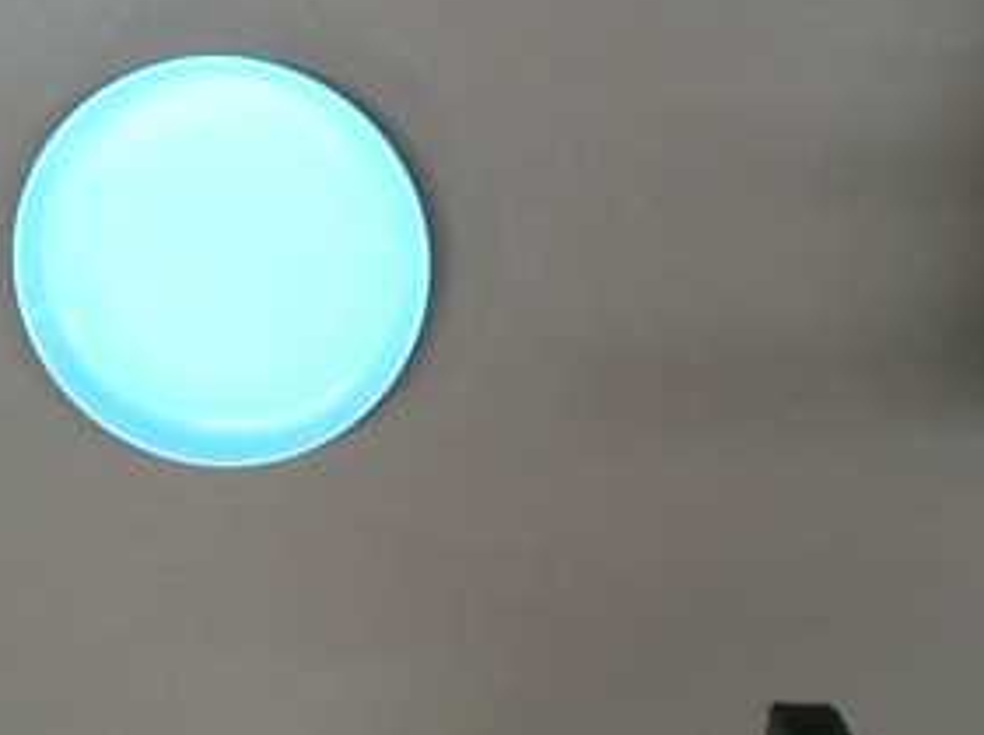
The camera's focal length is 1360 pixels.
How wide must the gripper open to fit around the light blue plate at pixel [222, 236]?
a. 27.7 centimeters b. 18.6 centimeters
b
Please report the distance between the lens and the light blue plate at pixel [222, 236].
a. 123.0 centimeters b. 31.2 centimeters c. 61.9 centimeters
c
